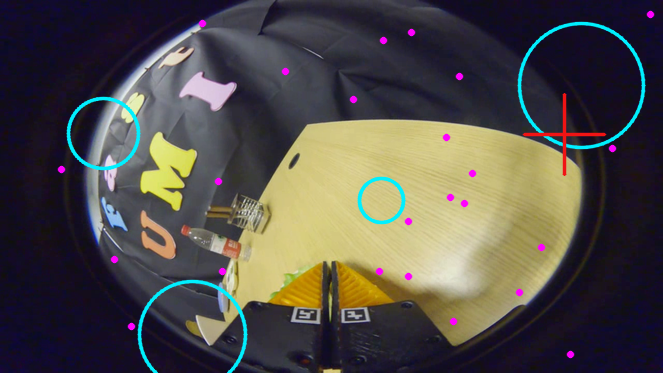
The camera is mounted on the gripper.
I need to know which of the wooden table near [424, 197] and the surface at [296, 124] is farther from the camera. surface at [296, 124]
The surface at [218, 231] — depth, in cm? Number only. 66.5
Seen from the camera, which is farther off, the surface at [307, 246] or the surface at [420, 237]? surface at [307, 246]
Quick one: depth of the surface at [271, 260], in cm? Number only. 29.1
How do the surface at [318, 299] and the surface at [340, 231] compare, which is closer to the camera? surface at [318, 299]
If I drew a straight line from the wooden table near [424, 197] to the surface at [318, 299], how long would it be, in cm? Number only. 12.0
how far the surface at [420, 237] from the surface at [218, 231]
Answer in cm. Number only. 88.7
